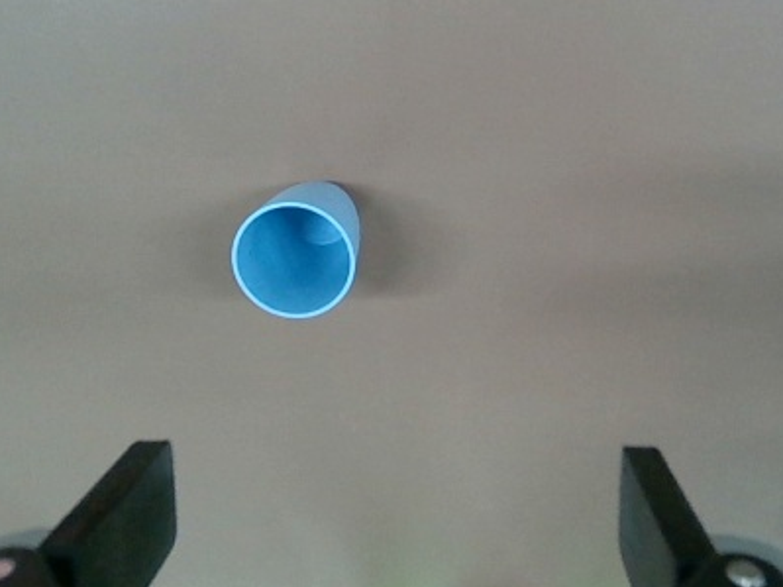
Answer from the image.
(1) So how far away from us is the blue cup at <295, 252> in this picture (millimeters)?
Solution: ~558 mm
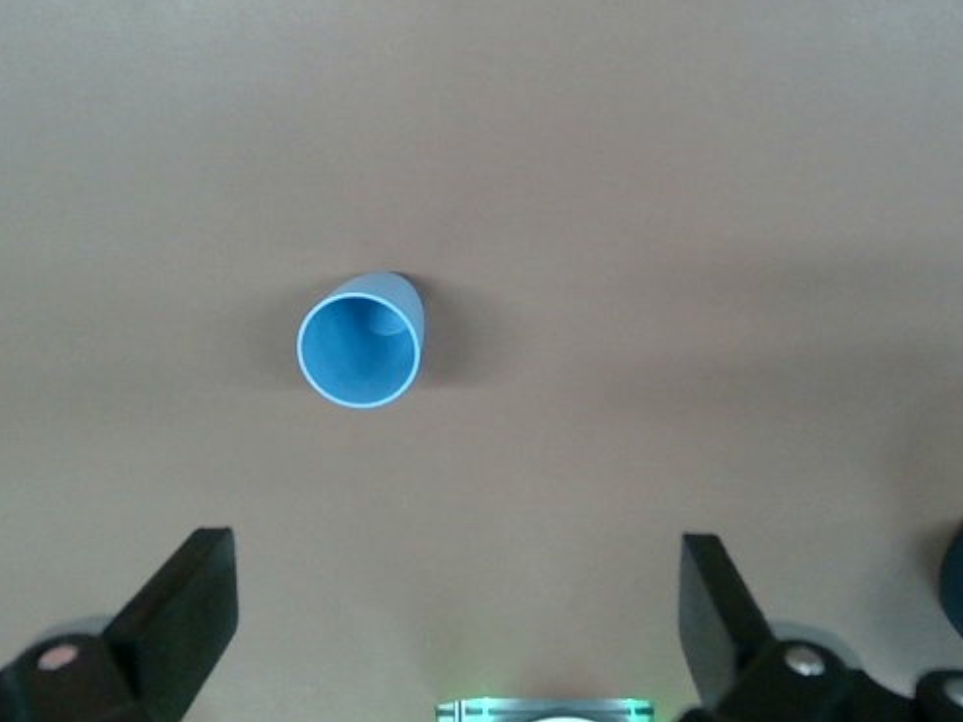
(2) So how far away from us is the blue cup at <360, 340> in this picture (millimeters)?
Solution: ~561 mm
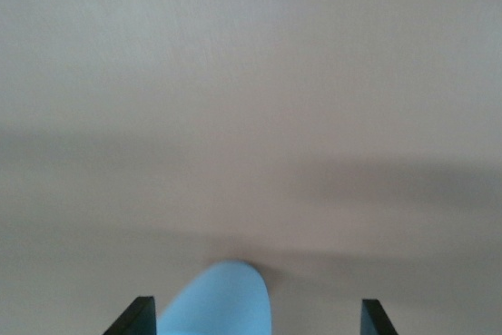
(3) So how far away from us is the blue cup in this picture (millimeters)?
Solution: ~186 mm
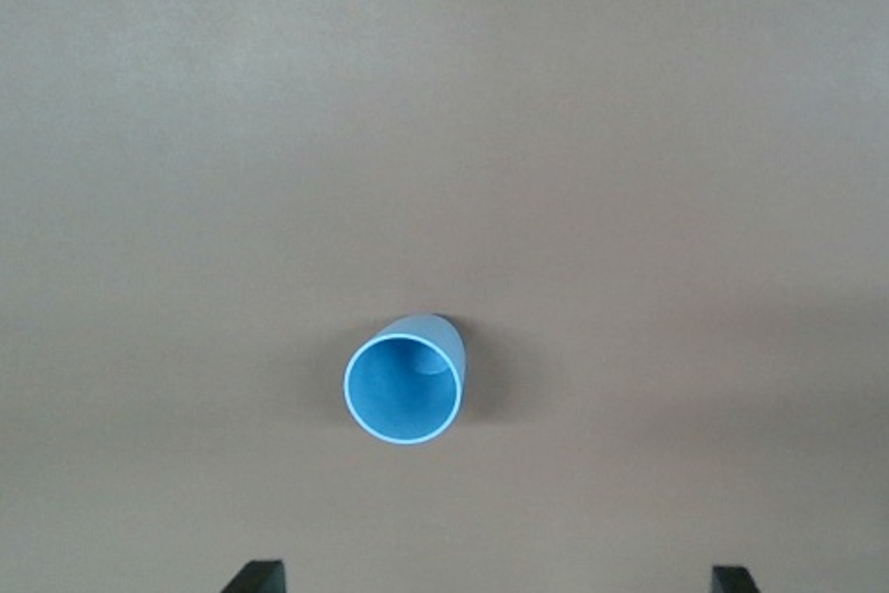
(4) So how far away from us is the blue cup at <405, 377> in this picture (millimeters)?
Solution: ~564 mm
